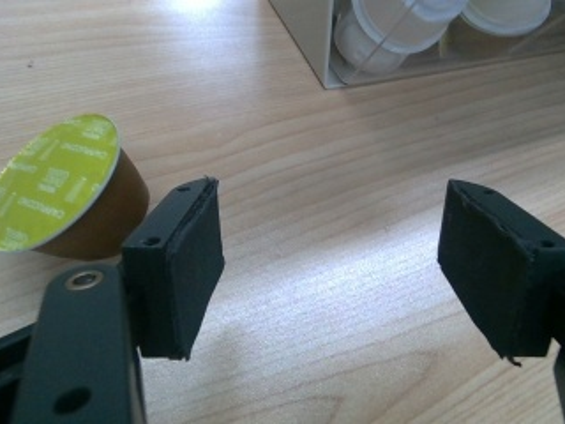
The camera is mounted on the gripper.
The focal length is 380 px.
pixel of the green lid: [57, 189]
